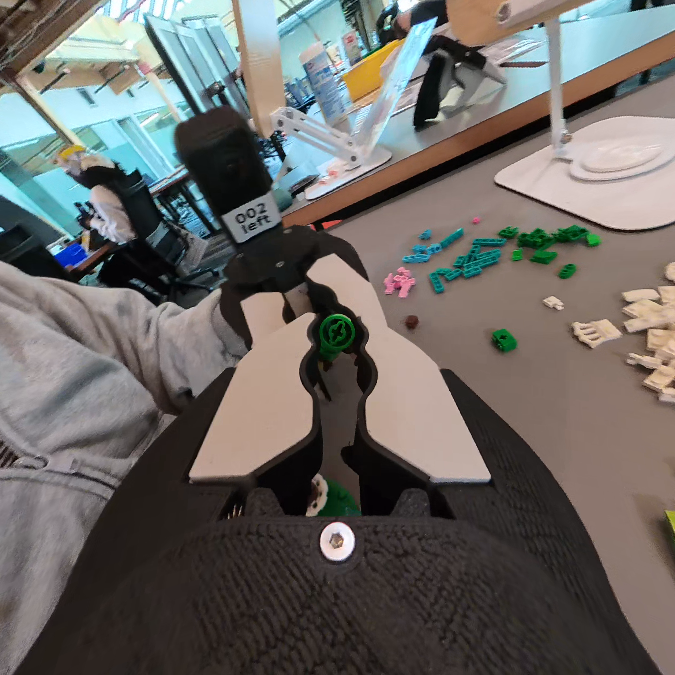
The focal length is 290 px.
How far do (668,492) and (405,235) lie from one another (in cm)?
35.0

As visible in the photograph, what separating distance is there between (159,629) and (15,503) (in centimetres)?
22.3

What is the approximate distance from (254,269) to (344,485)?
164 millimetres

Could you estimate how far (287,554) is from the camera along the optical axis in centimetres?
4.9

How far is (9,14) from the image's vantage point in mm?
3752

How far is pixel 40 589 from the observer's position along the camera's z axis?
0.169m

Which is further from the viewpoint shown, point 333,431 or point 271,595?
point 333,431

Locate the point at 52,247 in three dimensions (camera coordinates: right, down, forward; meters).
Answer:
(-2.160, -0.689, 2.249)

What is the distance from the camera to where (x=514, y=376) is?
209 millimetres

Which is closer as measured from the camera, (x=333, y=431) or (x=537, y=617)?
(x=537, y=617)

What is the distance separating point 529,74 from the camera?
20.04 inches

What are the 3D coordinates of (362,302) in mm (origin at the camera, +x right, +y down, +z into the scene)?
(14, -20, 162)

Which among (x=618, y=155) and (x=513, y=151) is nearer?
(x=618, y=155)

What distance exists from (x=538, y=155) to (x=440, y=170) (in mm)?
153

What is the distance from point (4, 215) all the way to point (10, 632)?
283.3cm

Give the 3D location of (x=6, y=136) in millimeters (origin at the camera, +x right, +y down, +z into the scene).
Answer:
(-4867, -2965, 4364)

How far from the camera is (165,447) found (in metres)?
0.070

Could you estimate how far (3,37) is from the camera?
3886 mm

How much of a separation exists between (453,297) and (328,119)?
104.1cm

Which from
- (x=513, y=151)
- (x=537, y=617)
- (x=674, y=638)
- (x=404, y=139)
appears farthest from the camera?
(x=404, y=139)

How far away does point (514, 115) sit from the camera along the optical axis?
43.6cm

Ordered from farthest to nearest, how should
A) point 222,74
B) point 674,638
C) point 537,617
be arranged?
point 222,74, point 674,638, point 537,617

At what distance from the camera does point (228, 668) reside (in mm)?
38
